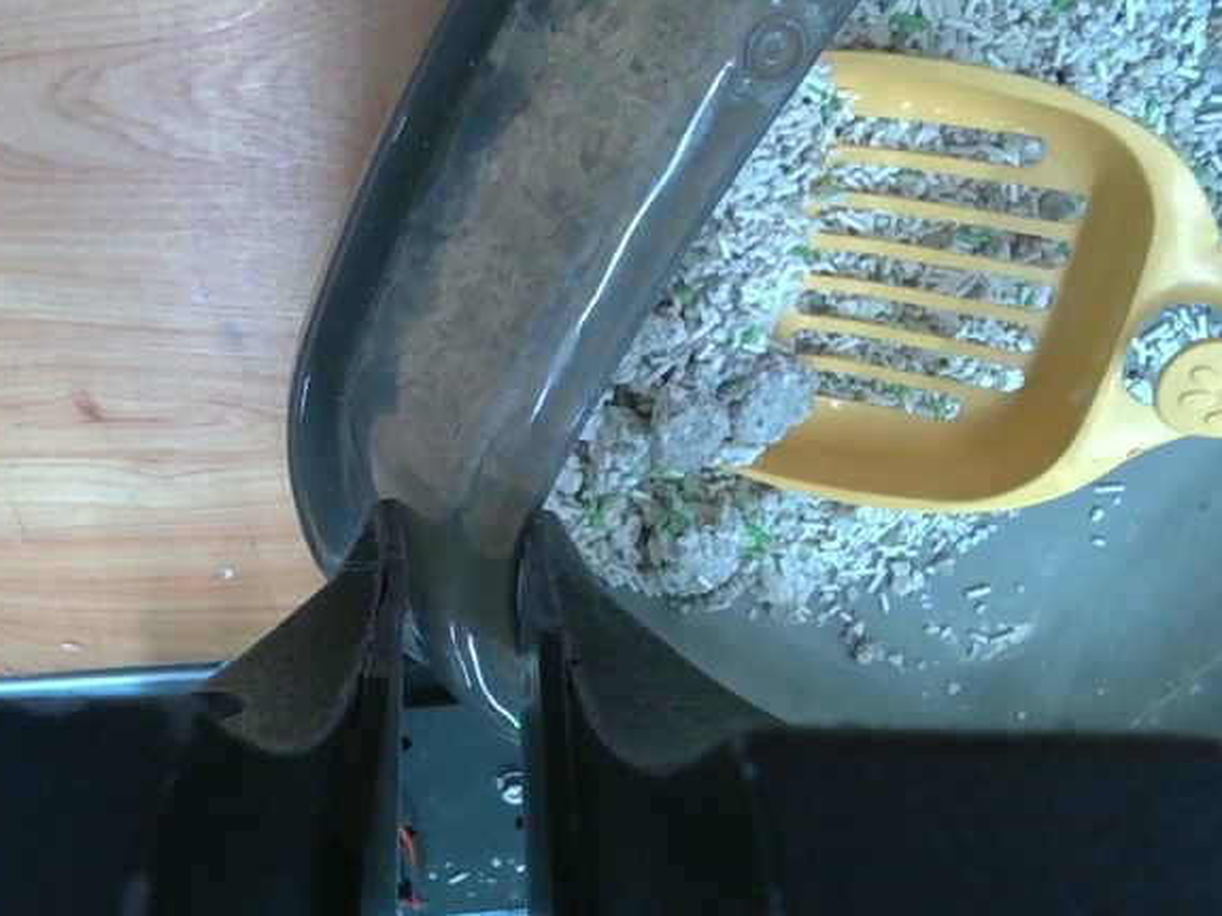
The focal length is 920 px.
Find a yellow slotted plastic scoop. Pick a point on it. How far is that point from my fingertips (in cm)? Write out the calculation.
Where the fingertips would meet: at (471, 525), depth ≈ 14.9 cm
Yellow slotted plastic scoop: at (1029, 443), depth ≈ 21.8 cm
Ahead = object depth - fingertip depth = 21.8 - 14.9 = 6.9 cm
Right of the fingertips ≈ 13.3 cm
Down from the fingertips ≈ -1.1 cm
Distance = √(ahead² + right² + down²) = √(6.9² + 13.3² + (-1.1)²) = 15.0 cm
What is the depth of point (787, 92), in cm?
11.0
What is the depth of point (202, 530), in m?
0.266
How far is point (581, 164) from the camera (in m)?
0.126
